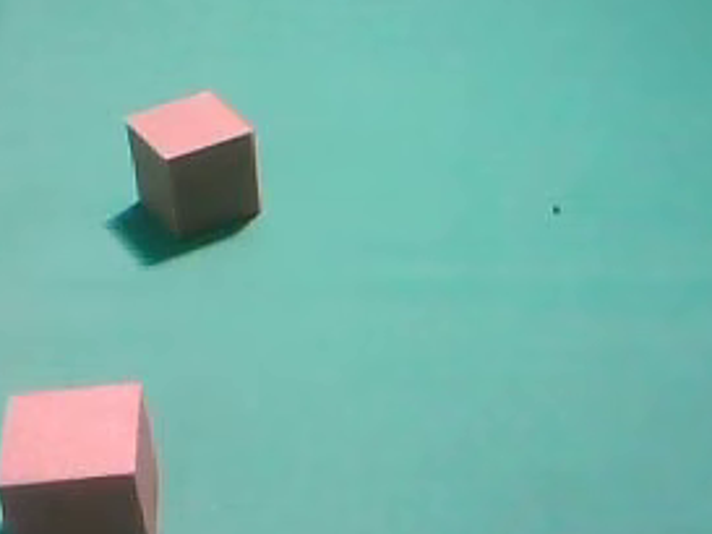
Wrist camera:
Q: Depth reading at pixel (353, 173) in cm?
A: 41.4 cm.
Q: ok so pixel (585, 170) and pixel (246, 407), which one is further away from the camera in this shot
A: Pixel (585, 170).
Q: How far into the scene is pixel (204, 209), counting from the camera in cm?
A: 38.4 cm.
